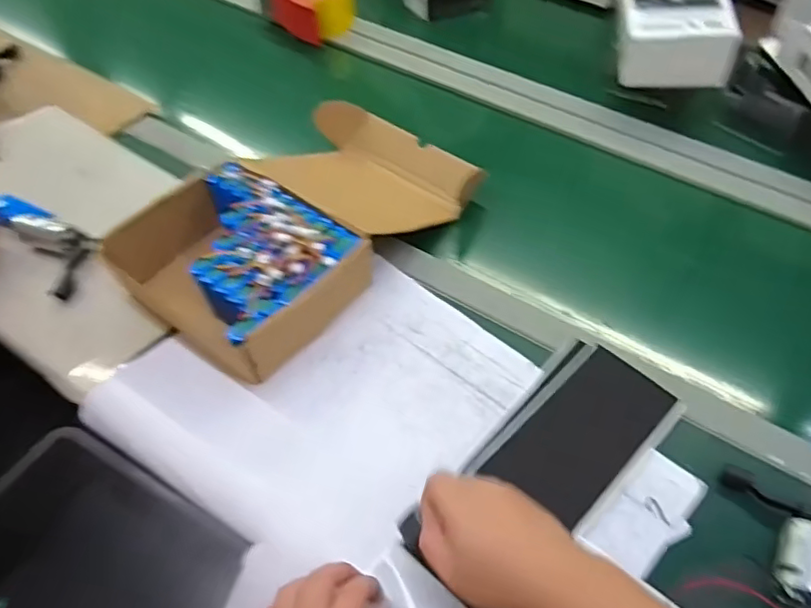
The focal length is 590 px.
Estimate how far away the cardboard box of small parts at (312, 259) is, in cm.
66.8
